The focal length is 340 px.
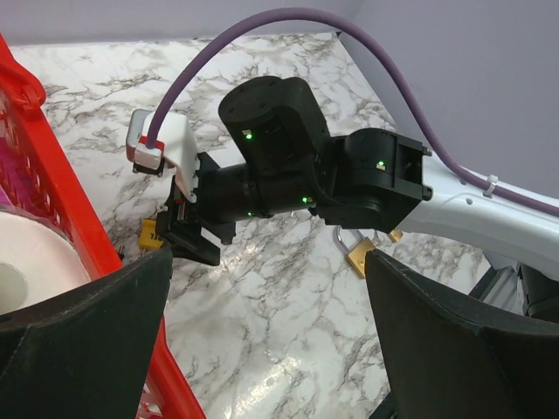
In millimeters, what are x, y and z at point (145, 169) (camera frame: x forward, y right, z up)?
(277, -111, 36)

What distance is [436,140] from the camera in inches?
11.13

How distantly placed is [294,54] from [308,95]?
1.875 ft

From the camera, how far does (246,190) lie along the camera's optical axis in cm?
31.5

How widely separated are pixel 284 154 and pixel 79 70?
0.413m

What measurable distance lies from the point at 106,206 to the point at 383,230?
13.80 inches

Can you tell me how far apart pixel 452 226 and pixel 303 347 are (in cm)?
29.8

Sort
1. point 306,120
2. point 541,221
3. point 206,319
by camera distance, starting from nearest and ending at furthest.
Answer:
1. point 306,120
2. point 541,221
3. point 206,319

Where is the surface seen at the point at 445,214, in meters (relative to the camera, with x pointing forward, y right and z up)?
(0.284, 0.136, -0.001)

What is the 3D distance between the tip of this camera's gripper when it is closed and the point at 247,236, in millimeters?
380

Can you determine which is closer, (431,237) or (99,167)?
(99,167)

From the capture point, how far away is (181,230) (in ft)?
1.027

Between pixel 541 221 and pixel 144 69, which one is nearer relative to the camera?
pixel 541 221

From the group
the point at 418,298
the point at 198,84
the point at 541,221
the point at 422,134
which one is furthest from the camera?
the point at 422,134

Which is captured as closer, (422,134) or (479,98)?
(479,98)

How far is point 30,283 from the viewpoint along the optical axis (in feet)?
0.615

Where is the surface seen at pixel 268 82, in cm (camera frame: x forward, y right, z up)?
(26.7, -1.0, 10.3)

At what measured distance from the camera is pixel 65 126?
0.461m

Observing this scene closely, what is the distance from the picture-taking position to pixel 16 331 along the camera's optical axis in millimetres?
65

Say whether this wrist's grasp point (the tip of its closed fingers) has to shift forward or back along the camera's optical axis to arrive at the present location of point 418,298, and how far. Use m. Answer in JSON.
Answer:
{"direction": "back", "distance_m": 0.058}

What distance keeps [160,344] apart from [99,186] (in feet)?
1.073

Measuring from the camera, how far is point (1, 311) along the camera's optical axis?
0.171 meters

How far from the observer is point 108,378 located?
0.096m

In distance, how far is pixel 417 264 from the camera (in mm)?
683

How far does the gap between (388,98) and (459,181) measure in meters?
0.666

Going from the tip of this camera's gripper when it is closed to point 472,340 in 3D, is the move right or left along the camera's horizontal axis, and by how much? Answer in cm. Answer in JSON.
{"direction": "right", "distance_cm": 4.3}

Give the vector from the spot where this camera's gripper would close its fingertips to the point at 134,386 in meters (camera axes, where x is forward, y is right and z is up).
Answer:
(-0.036, -0.043, -0.039)
